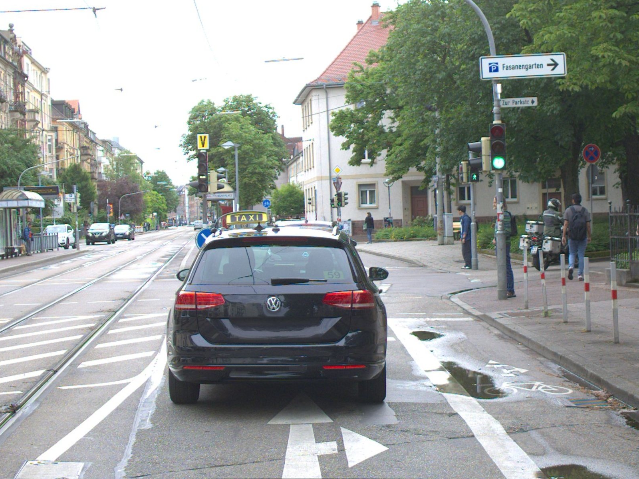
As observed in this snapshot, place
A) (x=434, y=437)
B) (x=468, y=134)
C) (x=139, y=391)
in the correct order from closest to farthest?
1. (x=434, y=437)
2. (x=139, y=391)
3. (x=468, y=134)

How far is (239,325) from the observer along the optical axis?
10.1m

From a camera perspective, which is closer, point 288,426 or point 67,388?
point 288,426

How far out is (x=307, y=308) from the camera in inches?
398

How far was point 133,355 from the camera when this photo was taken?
15528 mm

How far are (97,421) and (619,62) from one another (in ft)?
70.2

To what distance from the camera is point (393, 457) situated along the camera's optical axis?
9040 millimetres

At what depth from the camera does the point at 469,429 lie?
1018 cm

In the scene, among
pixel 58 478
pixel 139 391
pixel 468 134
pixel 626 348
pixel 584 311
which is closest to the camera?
pixel 58 478

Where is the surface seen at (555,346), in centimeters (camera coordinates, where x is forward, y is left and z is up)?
(1581, -272, -123)

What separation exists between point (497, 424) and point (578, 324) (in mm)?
7648

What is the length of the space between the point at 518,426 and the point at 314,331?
1.78 metres

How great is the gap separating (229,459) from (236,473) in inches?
17.7

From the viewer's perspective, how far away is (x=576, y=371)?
13.9 meters

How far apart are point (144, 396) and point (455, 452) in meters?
3.70

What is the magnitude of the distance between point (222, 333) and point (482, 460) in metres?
2.21

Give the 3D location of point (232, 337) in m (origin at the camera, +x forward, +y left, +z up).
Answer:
(10.08, 0.64, -0.72)

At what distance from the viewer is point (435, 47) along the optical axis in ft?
145

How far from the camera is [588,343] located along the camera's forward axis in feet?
51.5

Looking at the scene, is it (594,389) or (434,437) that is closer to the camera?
(434,437)

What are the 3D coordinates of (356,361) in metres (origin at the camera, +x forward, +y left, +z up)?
(10.07, -0.28, -0.89)

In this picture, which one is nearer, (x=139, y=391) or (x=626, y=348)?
(x=139, y=391)

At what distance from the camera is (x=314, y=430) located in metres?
10.2
